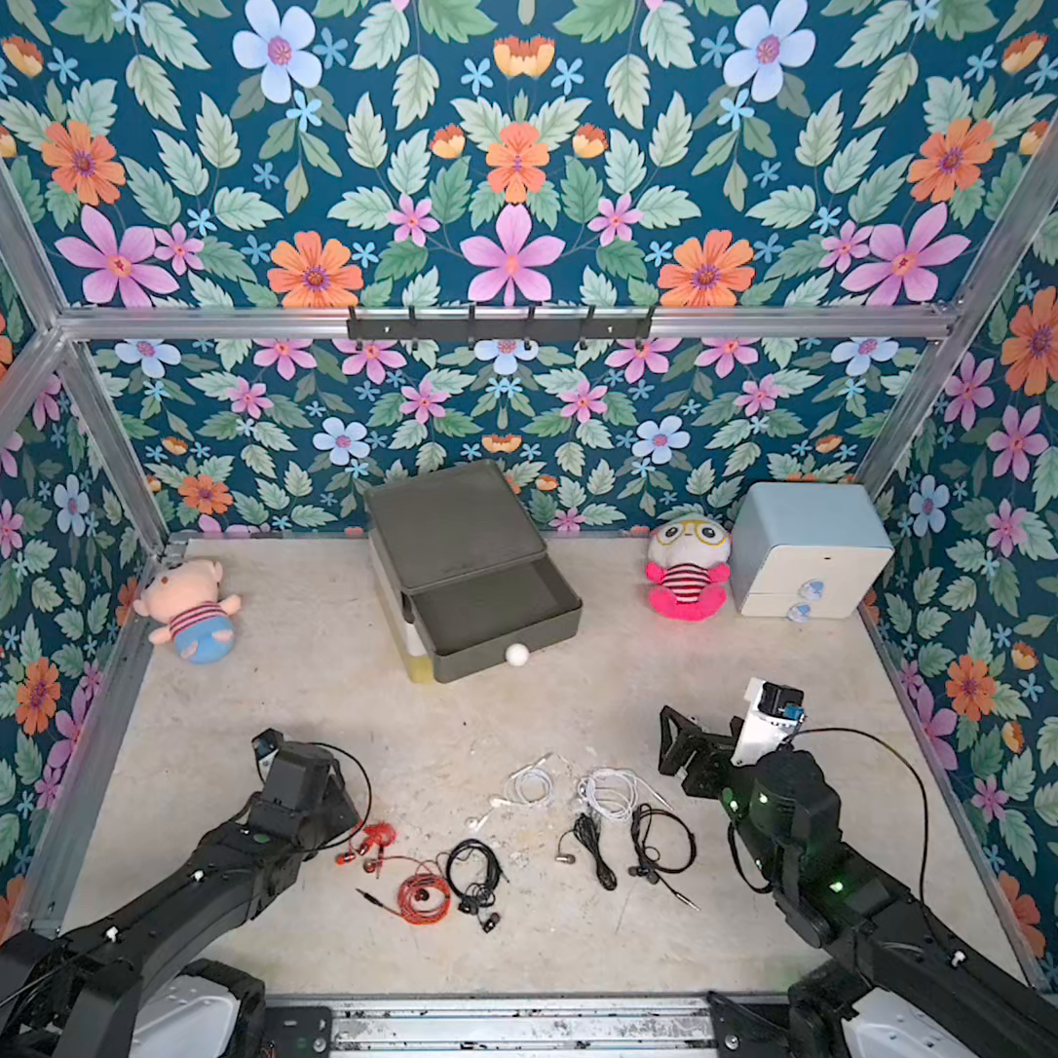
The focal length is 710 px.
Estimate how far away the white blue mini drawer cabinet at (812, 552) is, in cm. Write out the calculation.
Actual size ≈ 20.0 cm
Endpoints: (812, 485), (812, 618)
Apparent size = 618 - 485 = 133 px
Depth = focal length × actual size / apparent size = 710 × 20.0 / 133 = 106.8 cm
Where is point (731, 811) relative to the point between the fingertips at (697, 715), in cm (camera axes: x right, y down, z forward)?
-0.6, 7.5, -12.1
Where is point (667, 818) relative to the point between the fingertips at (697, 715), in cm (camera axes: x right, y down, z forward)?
-1.0, 14.5, 8.3
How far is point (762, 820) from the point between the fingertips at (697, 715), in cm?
20.1
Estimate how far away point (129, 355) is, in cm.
99.9
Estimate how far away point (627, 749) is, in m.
0.977
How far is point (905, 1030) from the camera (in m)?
0.602
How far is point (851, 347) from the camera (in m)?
1.000
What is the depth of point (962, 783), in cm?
97.9
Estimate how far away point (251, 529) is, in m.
1.260
